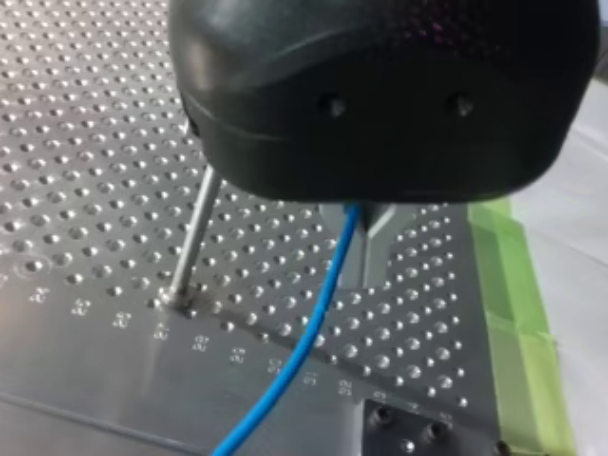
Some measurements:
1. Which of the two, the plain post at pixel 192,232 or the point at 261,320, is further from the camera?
The point at 261,320
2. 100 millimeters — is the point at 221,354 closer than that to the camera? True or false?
False
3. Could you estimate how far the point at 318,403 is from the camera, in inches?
11 inches
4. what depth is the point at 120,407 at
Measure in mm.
257 millimeters
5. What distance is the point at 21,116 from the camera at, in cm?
36 centimeters
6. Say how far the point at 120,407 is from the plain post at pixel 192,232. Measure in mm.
84 millimeters
